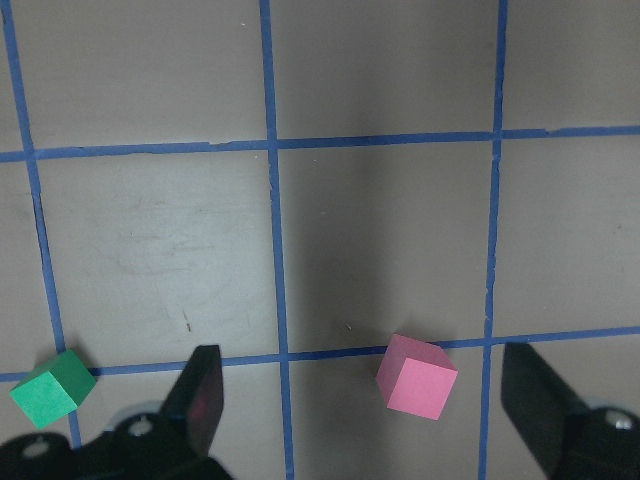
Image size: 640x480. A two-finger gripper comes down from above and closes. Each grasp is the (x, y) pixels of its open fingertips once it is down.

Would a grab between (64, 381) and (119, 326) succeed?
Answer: No

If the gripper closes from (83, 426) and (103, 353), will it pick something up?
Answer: No

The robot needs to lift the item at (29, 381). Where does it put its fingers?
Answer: [[23, 355], [74, 420]]

